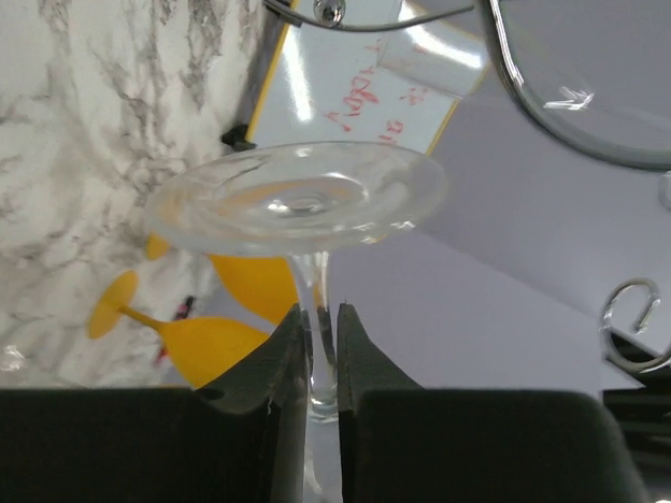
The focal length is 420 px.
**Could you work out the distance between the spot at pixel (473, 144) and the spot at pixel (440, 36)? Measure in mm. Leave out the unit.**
273

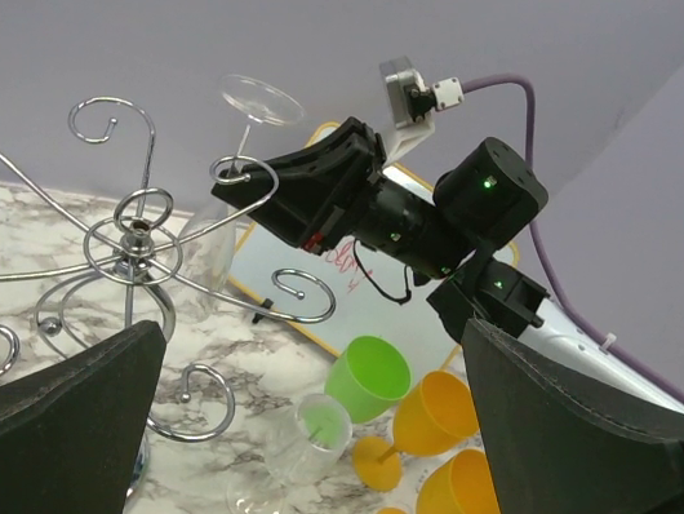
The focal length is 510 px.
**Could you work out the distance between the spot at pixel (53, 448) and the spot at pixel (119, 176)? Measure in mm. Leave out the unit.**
731

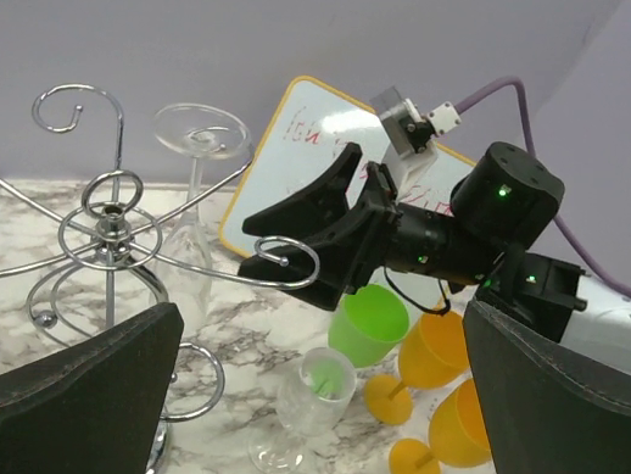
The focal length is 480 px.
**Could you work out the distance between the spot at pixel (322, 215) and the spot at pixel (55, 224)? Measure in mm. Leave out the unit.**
444

